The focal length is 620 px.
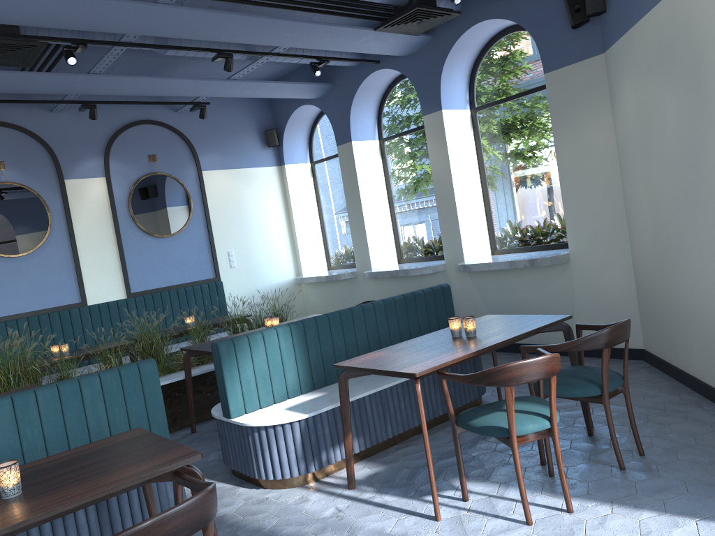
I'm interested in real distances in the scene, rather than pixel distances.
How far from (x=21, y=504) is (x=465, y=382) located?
6.33 feet

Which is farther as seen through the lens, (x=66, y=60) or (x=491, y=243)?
(x=491, y=243)

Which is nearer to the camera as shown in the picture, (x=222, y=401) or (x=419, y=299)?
(x=222, y=401)

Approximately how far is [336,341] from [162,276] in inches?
171

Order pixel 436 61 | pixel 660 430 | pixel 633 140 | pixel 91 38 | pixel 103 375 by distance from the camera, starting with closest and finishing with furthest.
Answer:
pixel 103 375 < pixel 660 430 < pixel 633 140 < pixel 91 38 < pixel 436 61

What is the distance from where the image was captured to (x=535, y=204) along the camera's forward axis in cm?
661

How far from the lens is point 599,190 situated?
217 inches

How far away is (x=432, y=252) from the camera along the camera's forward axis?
25.9ft

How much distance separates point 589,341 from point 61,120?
6667 millimetres

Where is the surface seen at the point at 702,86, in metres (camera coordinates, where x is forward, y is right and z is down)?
(3.68, 2.05, -1.08)

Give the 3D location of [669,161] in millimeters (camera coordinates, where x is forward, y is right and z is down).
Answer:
(4300, 2165, -739)

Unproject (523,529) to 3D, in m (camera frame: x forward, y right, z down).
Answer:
(2.91, 0.78, 1.23)

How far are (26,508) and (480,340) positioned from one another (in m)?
2.44

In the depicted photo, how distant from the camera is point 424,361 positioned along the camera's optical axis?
10.9 feet

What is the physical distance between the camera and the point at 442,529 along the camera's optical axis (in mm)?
3029

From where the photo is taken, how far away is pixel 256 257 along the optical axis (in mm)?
8974

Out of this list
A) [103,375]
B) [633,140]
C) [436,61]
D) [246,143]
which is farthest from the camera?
[246,143]

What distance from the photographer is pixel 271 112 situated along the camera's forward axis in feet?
30.4

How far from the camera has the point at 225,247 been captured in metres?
8.67

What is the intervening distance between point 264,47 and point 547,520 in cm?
550

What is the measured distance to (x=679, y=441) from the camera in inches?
142

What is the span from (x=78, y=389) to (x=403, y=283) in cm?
478

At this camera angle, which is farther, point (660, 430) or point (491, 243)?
point (491, 243)
